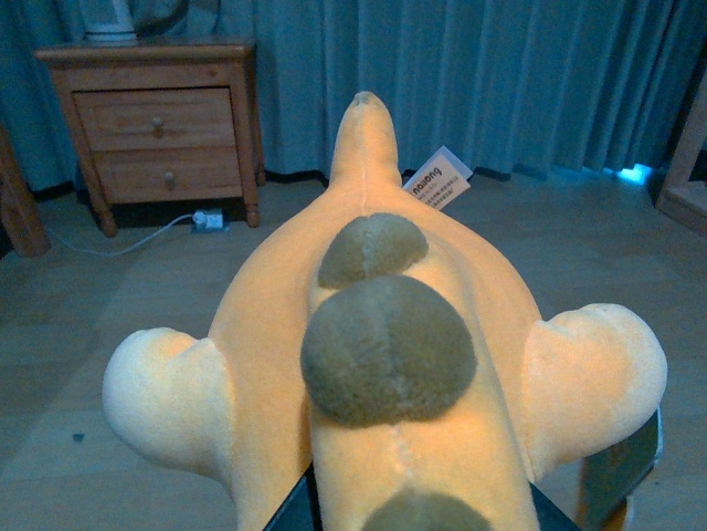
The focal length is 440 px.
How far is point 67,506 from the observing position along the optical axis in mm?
617

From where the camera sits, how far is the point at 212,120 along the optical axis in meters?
1.16

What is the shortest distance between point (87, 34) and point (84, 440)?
1049mm

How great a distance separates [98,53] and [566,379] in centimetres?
125.9

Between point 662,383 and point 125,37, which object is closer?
point 662,383

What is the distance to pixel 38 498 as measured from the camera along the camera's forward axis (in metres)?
0.62

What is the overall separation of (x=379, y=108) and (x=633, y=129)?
164.2cm

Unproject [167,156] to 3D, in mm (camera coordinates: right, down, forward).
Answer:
(-510, -310, 1197)

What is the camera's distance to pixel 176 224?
134.0 cm

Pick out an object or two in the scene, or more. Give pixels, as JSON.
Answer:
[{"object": "orange-yellow plush animal", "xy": [381, 332]}]

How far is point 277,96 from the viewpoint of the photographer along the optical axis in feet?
4.50

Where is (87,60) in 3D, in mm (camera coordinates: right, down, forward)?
(-640, -504, 1046)

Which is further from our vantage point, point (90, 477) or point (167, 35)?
point (167, 35)

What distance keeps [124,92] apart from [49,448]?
0.84 meters

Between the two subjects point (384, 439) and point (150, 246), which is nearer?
point (384, 439)

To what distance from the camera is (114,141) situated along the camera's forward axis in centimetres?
116.2

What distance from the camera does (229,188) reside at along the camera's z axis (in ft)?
4.16

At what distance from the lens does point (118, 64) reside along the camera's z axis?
106.6 centimetres
